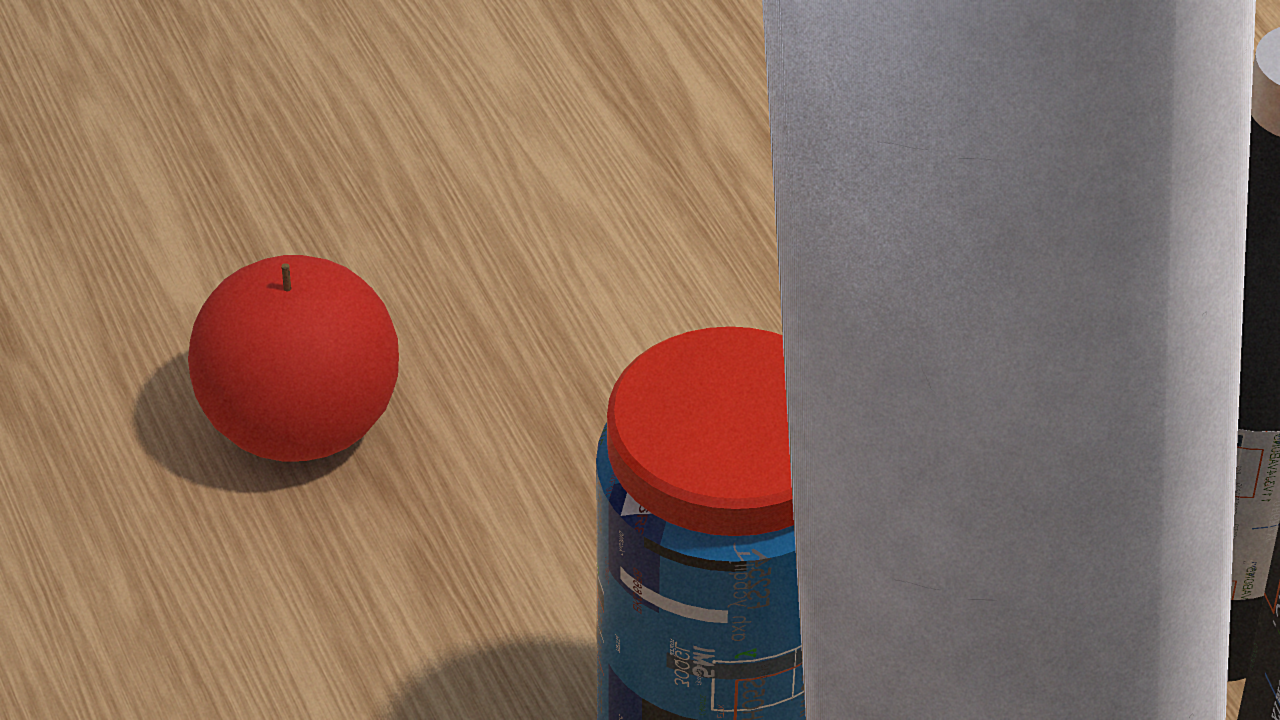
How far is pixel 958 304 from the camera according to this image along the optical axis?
1.514 ft

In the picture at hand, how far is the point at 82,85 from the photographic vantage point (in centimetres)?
125.2

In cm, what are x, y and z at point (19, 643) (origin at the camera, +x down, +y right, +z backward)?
(9.0, -19.7, -106.3)

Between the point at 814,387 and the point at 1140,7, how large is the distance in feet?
0.278

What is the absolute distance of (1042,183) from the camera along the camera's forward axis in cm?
44.8

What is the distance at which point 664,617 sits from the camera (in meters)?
0.938

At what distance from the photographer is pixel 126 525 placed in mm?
1098

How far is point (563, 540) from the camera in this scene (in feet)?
3.592

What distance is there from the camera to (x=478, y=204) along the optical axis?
3.963 ft

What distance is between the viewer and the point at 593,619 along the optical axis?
107.1cm

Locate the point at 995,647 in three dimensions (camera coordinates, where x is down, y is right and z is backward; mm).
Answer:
(43, 53, -499)

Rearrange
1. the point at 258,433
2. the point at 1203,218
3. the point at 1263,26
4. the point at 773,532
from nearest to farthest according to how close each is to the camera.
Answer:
the point at 1203,218
the point at 773,532
the point at 258,433
the point at 1263,26

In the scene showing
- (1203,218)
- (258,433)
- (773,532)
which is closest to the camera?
(1203,218)

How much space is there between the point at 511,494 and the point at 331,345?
8.1 centimetres

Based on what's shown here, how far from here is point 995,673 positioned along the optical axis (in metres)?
0.502

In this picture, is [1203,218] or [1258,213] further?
[1258,213]

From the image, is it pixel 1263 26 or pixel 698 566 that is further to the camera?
pixel 1263 26

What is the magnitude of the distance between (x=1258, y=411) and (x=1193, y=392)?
0.494m

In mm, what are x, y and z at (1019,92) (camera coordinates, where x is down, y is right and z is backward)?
(-35, 50, -440)

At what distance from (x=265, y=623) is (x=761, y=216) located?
0.252m

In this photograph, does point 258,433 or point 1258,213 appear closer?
point 1258,213

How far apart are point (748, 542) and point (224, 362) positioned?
0.238 meters

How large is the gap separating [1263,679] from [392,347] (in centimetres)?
32.4
